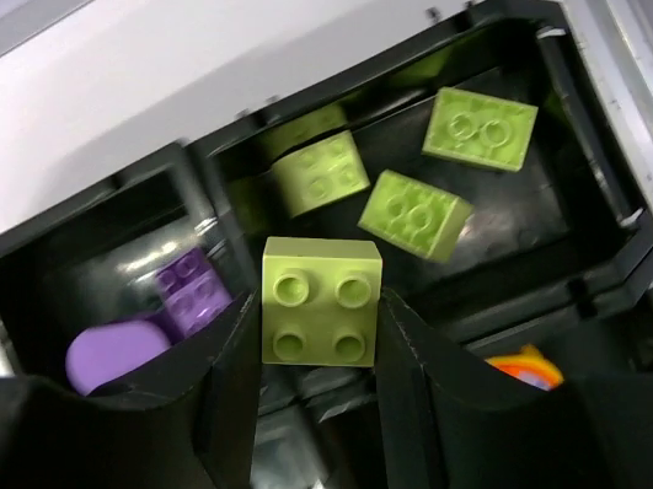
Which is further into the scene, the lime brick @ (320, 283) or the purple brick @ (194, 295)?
the purple brick
